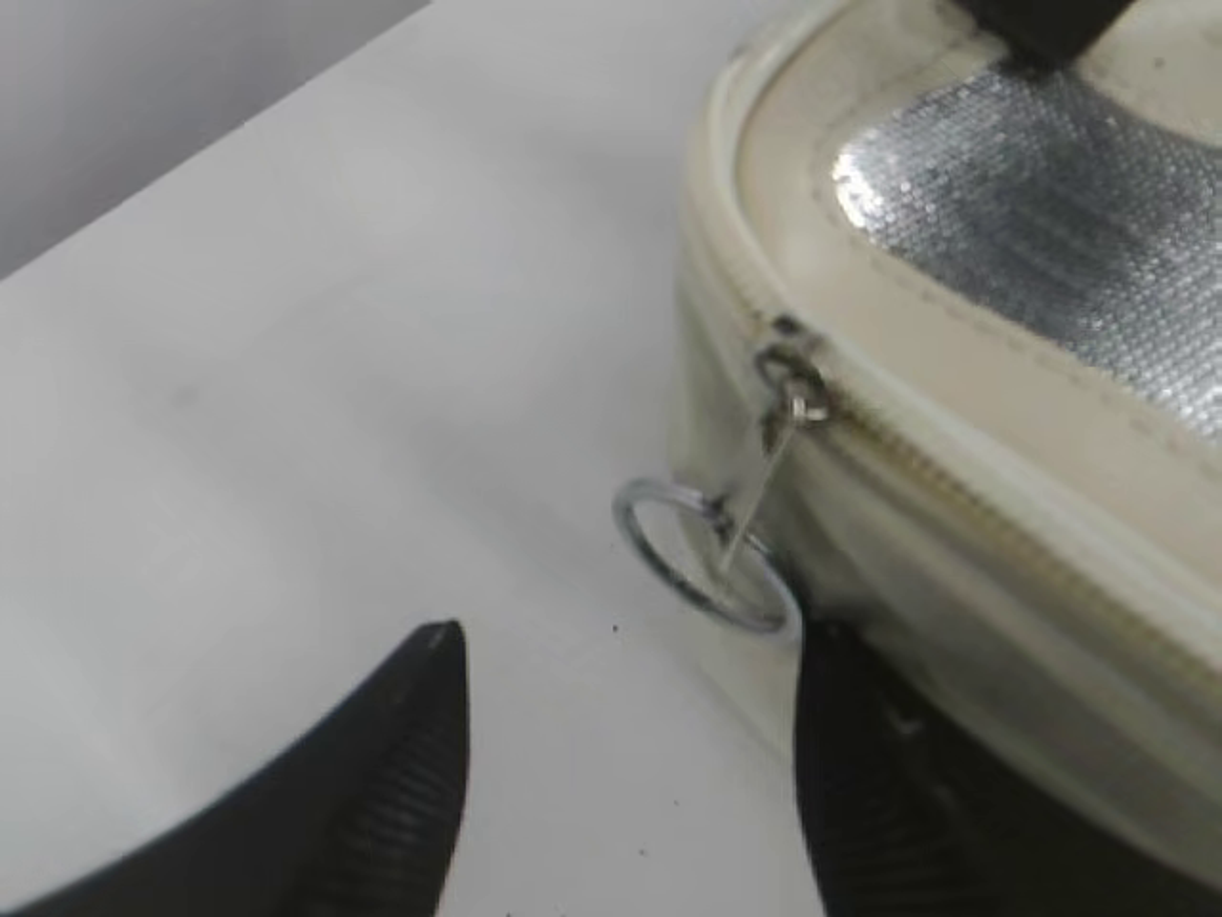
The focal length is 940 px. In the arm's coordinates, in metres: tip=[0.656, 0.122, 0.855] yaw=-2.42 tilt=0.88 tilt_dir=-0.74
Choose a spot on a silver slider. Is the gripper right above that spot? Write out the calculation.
Silver slider: at (787, 383)
Spot straight below the gripper: (684, 804)
Offset right in the image ~ 0.021 m
Offset up in the image ~ 0.022 m
Image right, in the arm's axes = (cos(yaw), sin(yaw)) = (cos(-2.42), sin(-2.42)) = (-0.751, -0.661)
Image up, in the arm's axes = (-sin(yaw), cos(yaw)) = (0.661, -0.751)
Move = offset right * image right + offset up * image up = 0.021 * (-0.751, -0.661) + 0.022 * (0.661, -0.751) = (-0.001, -0.030) m
New position = tip + move = (0.656, 0.122) + (-0.001, -0.030) = (0.655, 0.092) m
Length of the move = sqrt((-0.001)**2 + (-0.030)**2) = 0.030 m
Lined up (within 0.02 m)? 0.030 >= 0.02, so no
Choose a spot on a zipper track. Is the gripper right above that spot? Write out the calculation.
Zipper track: at (972, 511)
Spot straight below the gripper: (684, 804)
Offset right in the image ~ 0.036 m
Offset up in the image ~ 0.007 m
Image right, in the arm's axes = (cos(yaw), sin(yaw)) = (cos(-2.42), sin(-2.42)) = (-0.751, -0.661)
Image up, in the arm's axes = (-sin(yaw), cos(yaw)) = (0.661, -0.751)
Move = offset right * image right + offset up * image up = 0.036 * (-0.751, -0.661) + 0.007 * (0.661, -0.751) = (-0.022, -0.029) m
New position = tip + move = (0.656, 0.122) + (-0.022, -0.029) = (0.634, 0.093) m
Length of the move = sqrt((-0.022)**2 + (-0.029)**2) = 0.036 m
Lined up (within 0.02 m)? 0.036 >= 0.02, so no
